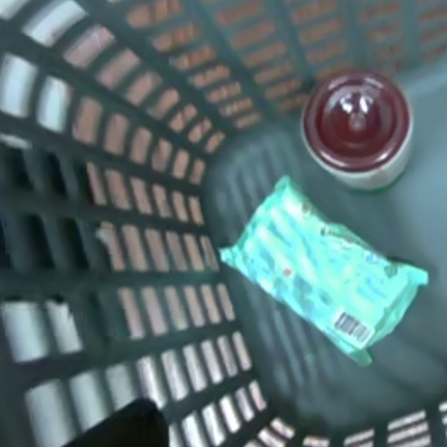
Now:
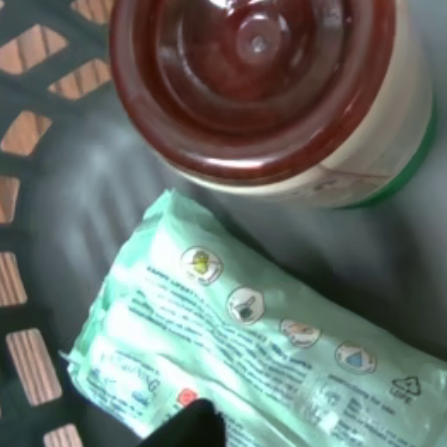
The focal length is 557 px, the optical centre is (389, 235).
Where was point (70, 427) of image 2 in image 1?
[222, 284]
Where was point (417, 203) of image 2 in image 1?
[398, 193]
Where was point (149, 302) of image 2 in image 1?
[276, 226]
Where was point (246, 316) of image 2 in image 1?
[322, 234]
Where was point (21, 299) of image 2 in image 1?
[201, 221]
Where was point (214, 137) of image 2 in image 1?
[336, 153]
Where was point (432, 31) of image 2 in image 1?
[411, 115]
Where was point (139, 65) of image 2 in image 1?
[315, 122]
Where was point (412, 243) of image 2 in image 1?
[394, 211]
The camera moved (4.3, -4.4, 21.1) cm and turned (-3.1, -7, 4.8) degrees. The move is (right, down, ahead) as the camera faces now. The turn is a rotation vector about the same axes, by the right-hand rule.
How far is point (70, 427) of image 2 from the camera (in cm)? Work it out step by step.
Same point in image 1: (222, 284)
Lens distortion: small
Without the rotation = (222, 284) rotated by (3.1, 7, -4.8) degrees = (298, 263)
Parallax in x = 298 - 70 = 228 px
Pixels from centre = 298 - 389 = -91 px
Depth = (focal length · move right - pixels from centre · move ahead) / parallax = (557 · 4.3 - (-91) · 21.1) / 228 = (2395.1 - (-1920.1)) / 228 = 4315.2 / 228 = 18.9 cm
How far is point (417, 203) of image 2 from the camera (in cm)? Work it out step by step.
Same point in image 1: (398, 193)
Lens distortion: small
Without the rotation = (398, 193) rotated by (3.1, 7, -4.8) degrees = (462, 159)
Parallax in x = 462 - 417 = 45 px
Pixels from centre = 462 - 389 = 73 px
Depth = (focal length · move right - pixels from centre · move ahead) / parallax = (557 · 4.3 - 73 · 21.1) / 45 = (2395.1 - 1540.3) / 45 = 854.8 / 45 = 19.0 cm
